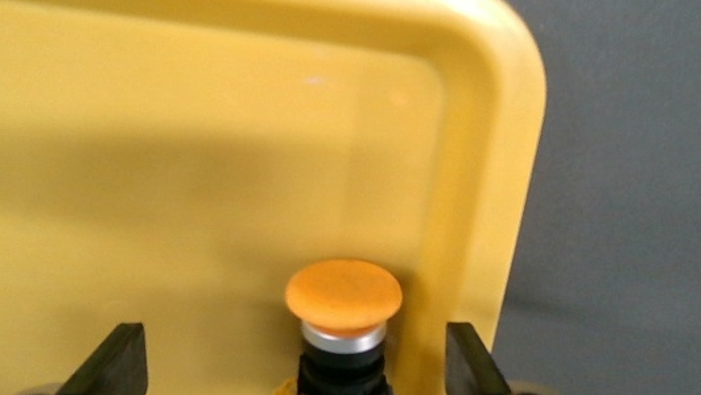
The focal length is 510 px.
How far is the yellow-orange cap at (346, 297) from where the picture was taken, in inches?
6.5
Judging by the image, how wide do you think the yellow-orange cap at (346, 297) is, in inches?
1.5
